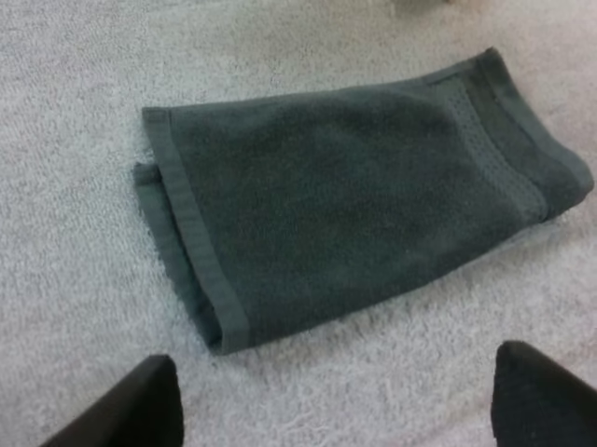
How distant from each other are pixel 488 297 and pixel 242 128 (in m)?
0.185

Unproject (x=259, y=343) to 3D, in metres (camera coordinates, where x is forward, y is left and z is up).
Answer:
(0.293, 0.027, -0.057)

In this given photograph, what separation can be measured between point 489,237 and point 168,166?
209 mm

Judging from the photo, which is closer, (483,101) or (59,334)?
(59,334)

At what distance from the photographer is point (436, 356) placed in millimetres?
330

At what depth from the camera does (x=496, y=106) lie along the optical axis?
42.8 centimetres

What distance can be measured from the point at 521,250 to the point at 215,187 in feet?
0.688

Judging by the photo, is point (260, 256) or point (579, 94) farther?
point (579, 94)

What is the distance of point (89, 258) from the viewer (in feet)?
0.917

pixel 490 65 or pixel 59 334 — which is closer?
pixel 59 334

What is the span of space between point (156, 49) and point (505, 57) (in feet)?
0.896

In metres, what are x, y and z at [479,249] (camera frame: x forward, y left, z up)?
(0.370, -0.109, -0.010)

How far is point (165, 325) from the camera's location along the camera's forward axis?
0.921 ft

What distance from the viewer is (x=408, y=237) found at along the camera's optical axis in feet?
1.164

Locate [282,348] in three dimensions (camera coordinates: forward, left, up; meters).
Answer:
(0.298, 0.015, -0.060)

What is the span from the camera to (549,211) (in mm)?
402

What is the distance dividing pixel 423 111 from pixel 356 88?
0.168 ft

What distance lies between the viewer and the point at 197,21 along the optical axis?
358 mm

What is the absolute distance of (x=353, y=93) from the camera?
0.383 m

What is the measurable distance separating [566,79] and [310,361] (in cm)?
33.5

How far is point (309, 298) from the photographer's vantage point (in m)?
0.312
